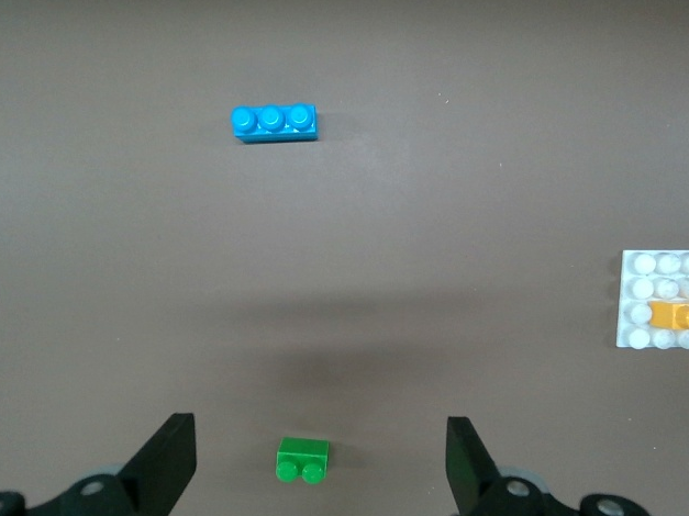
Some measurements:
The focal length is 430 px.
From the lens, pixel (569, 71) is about 51.2cm away.
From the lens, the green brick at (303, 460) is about 53.1cm away.
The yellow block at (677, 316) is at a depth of 51.6cm.
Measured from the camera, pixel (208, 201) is 53.2cm away.
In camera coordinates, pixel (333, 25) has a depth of 51.1cm.
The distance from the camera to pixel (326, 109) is 52.0cm.
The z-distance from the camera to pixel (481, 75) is 51.4cm.
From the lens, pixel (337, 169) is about 52.7cm away.
